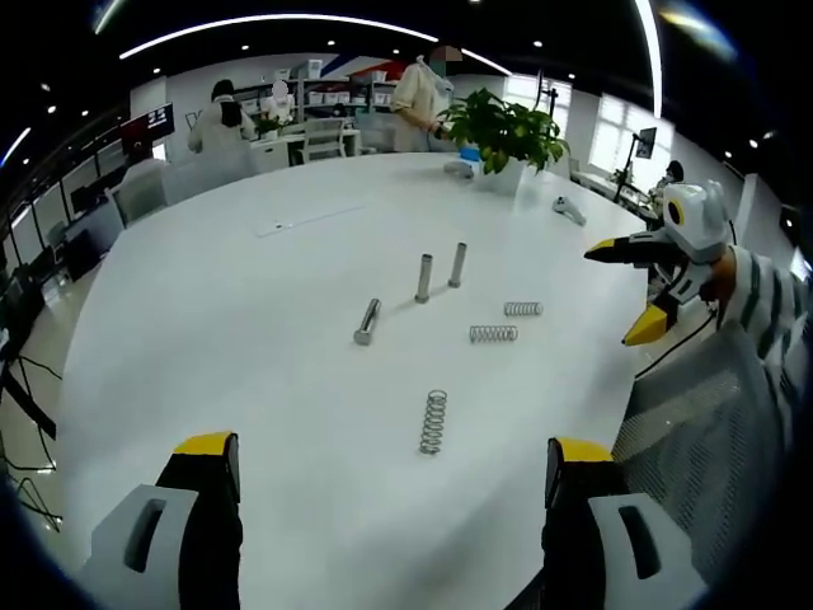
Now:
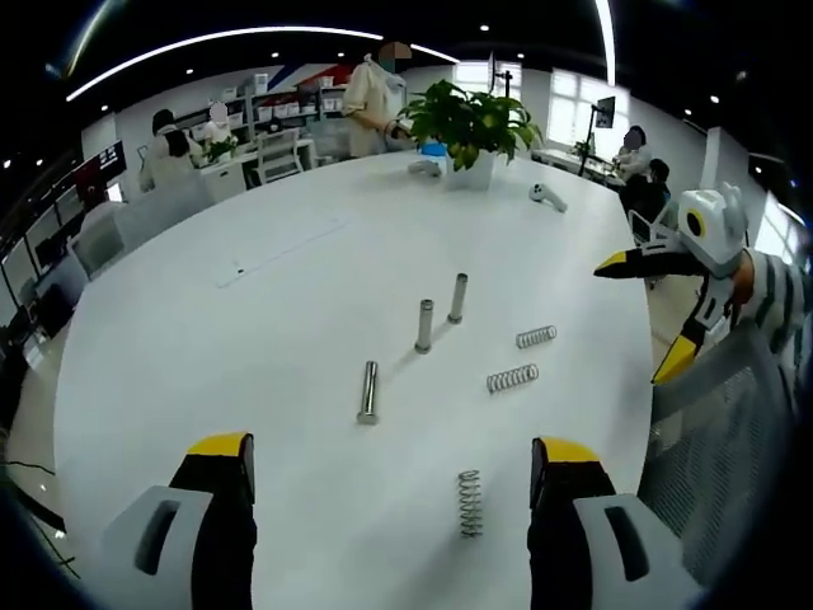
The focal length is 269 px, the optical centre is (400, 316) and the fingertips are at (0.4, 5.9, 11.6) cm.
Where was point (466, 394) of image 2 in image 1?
[451, 339]
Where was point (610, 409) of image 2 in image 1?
[584, 380]
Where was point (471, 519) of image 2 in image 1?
[434, 437]
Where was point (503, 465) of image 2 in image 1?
[471, 399]
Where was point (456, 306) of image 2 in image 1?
[456, 272]
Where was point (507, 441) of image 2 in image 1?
[480, 381]
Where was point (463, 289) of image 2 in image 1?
[462, 256]
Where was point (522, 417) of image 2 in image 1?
[498, 367]
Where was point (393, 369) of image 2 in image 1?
[392, 311]
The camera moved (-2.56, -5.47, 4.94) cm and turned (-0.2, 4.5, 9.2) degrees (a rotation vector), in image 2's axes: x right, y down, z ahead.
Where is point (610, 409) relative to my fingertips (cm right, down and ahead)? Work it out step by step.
Match in image 1: (584, 380)
Lens distortion: too large to triangulate
Estimated depth ≈ 19.9 cm
Right of the camera ≈ 21.3 cm
Down from the camera ≈ 9.5 cm
Offset = (right, down, depth) - fingertips = (21.3, 9.5, 19.9) - (0.4, 5.9, 11.6) = (20.9, 3.6, 8.3) cm
Is that point where the fingertips would close? no
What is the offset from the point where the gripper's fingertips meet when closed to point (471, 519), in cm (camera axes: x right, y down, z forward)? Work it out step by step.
Match in image 1: (434, 437)
Lens distortion: too large to triangulate
Estimated depth ≈ 14.6 cm
Right of the camera ≈ 5.1 cm
Down from the camera ≈ 14.4 cm
Offset = (right, down, depth) - fingertips = (5.1, 14.4, 14.6) - (0.4, 5.9, 11.6) = (4.7, 8.5, 3.0) cm
Is that point where the fingertips would close? no
